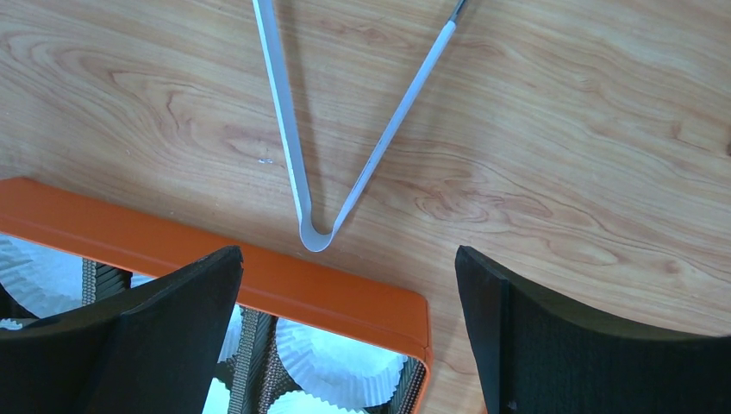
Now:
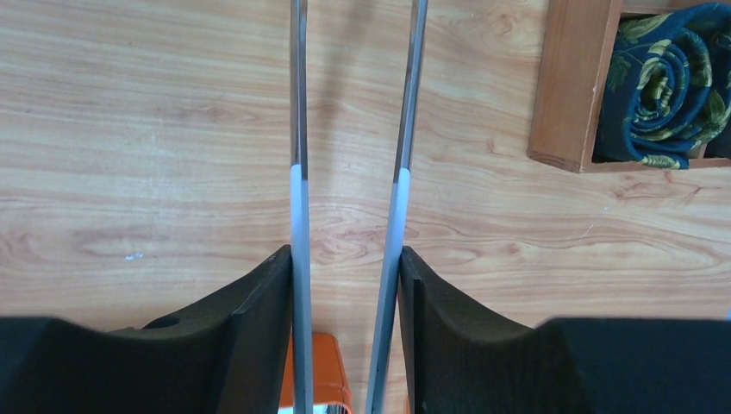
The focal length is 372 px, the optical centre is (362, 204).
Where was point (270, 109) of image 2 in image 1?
[425, 39]
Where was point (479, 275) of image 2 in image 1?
[615, 286]
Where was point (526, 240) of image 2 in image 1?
[693, 261]
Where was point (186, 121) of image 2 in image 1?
[343, 38]
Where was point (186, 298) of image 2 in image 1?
[298, 215]
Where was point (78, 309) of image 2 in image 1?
[211, 197]
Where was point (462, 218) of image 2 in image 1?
[611, 210]
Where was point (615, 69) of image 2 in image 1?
out of view
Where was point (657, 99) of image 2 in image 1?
out of view
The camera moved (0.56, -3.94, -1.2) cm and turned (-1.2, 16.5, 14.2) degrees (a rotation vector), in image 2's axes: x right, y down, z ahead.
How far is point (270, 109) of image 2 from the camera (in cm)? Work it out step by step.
Same point in image 1: (425, 39)
Lens distortion: small
Without the rotation = (425, 39) rotated by (1.2, -16.5, -14.2) degrees = (274, 31)
Disparity in y = 31 - 109 = -78 px
Pixels from centre = 31 - 204 = -173 px
Depth = (focal length · move down - pixels from centre · move ahead) / disparity = (372 · (-3.94) - (-173) · (-1.2)) / (-78) = (-1465.68 - 207.6) / (-78) = -1673.28 / (-78) = 21.5 cm
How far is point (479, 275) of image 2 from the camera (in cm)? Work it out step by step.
Same point in image 1: (615, 286)
Lens distortion: small
Without the rotation = (615, 286) rotated by (1.2, -16.5, -14.2) degrees = (490, 224)
Disparity in y = 224 - 275 = -51 px
Pixels from centre = 224 - 204 = 20 px
Depth = (focal length · move down - pixels from centre · move ahead) / disparity = (372 · (-3.94) - 20 · (-1.2)) / (-51) = (-1465.68 - (-24)) / (-51) = -1441.68 / (-51) = 28.3 cm
